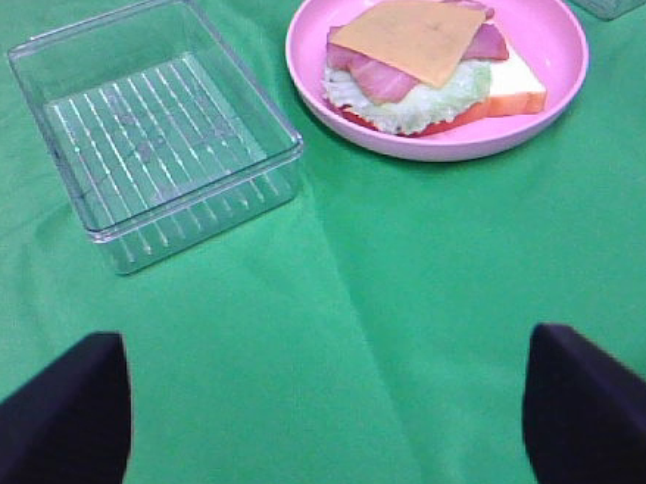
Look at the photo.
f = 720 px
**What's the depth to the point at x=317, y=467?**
36 cm, roughly.

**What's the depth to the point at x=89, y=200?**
47 cm, roughly.

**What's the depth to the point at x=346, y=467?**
36 cm, roughly.

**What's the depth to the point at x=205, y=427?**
37 cm, roughly.

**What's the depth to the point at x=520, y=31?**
54 cm, roughly.

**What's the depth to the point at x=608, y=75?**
52 cm, roughly.

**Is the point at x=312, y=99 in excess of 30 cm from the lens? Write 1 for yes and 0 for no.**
1

